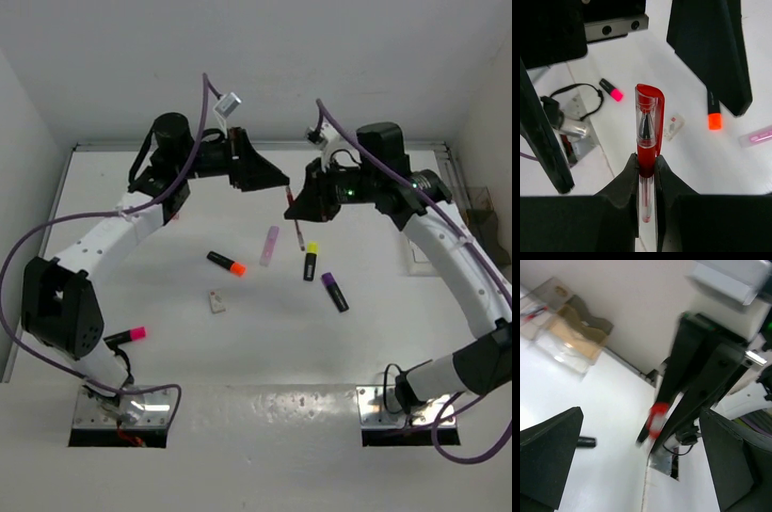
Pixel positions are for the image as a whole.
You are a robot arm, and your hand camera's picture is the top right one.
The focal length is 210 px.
- How far away does the orange highlighter seen at [714, 118] sit from the point where this was shot? Tell me briefly.
- Estimated at 42.9 centimeters.
- How far is the eraser seen at [673, 126] located from the surface at [667, 58]? Tell me briefly.
- Approximately 19.1 centimeters.
- The surface at [599, 73] vs the eraser seen at [673, 126], which is nearer the lens? Tell me briefly.
- The eraser seen at [673, 126], by the look of it.
- Which would the camera see as farther away: the pink highlighter seen at [611, 90] or the red pen seen at [648, 132]? Tell me briefly.
- My answer is the pink highlighter.
- Report the point-to-point distance between the pink highlighter seen at [611, 90] and the orange highlighter seen at [714, 118]. Tell me briefly.
- It comes to 30.2 centimeters.
- what depth is the surface at [573, 142] at
Tell me briefly.
- 61.2 centimeters.
- is the surface at [667, 58] nearer to camera compared to the surface at [752, 64]
(yes/no)
- No.
